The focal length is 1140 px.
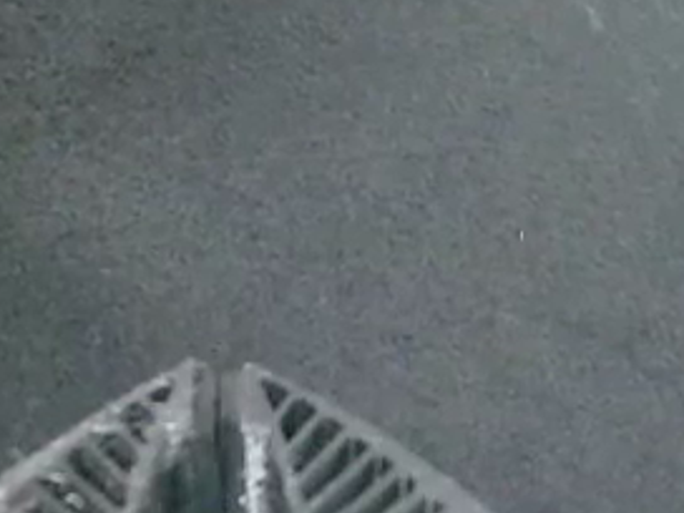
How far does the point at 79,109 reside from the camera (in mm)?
229

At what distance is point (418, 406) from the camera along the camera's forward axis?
220mm

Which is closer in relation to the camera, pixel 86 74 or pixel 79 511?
pixel 79 511

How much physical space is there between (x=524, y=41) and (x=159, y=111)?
99 millimetres

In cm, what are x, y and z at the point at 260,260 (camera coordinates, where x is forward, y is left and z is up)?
(22.5, 1.6, -0.1)

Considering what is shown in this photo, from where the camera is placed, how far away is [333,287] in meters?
0.23

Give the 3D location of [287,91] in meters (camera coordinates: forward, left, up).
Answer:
(0.250, 0.012, 0.036)

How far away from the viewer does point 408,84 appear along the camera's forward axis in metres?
0.26

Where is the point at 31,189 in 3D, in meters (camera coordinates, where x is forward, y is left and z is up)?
(0.217, 0.059, 0.013)

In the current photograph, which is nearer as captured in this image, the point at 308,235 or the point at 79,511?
the point at 79,511

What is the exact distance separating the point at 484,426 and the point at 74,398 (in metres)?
0.08

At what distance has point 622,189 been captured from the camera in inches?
10.52

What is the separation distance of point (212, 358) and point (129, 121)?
55 millimetres

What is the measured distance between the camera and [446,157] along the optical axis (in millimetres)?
255

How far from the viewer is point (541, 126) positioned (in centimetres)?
26.9

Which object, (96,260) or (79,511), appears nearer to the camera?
(79,511)

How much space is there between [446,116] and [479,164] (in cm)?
1.4

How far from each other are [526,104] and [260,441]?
17.1 cm

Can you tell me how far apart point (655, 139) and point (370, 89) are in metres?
0.07

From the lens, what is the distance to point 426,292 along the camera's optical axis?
234 mm

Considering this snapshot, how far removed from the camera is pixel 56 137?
225 mm
